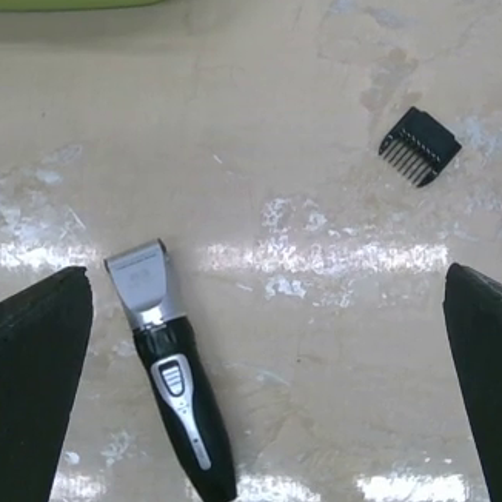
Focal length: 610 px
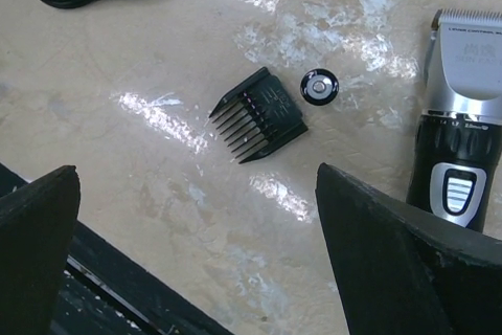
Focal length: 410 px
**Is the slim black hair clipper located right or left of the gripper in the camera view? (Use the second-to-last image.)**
left

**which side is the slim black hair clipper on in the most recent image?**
right

